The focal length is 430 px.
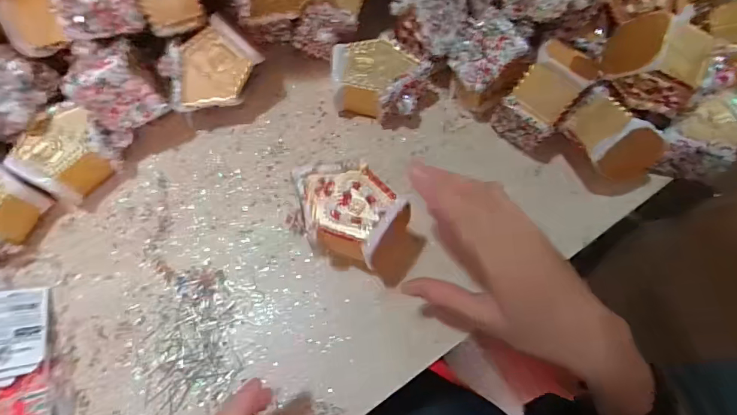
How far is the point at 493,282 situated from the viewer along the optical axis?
26.0 centimetres

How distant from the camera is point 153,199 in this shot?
1.174 feet

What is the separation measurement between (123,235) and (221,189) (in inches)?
3.26

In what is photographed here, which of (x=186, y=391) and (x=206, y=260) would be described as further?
(x=206, y=260)

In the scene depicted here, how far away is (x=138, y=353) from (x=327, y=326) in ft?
0.452

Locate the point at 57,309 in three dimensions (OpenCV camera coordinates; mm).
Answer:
(-232, 76, 326)

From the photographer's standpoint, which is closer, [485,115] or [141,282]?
[141,282]

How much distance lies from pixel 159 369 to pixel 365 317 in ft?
0.501

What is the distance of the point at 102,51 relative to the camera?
1.030ft

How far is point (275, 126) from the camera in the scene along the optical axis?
1.269 feet

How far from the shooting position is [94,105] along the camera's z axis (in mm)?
318

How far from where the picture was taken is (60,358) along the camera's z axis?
0.314 m

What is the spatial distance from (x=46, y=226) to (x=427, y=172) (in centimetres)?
30.6

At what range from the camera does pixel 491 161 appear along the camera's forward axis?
0.381 m

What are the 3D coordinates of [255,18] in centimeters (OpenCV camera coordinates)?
(-9.6, -16.0, 36.2)

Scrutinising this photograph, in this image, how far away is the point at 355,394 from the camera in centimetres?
31.2

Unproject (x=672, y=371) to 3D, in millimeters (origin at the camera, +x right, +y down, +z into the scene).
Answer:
(263, 142, 375)

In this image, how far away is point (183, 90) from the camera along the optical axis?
0.350 m

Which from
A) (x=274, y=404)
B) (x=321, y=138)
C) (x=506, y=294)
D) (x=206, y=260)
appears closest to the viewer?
(x=506, y=294)

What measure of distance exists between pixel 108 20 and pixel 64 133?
0.094 metres

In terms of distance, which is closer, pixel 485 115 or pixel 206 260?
pixel 206 260

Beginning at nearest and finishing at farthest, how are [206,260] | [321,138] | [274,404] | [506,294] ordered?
[506,294] → [274,404] → [206,260] → [321,138]

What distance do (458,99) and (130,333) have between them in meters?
0.334
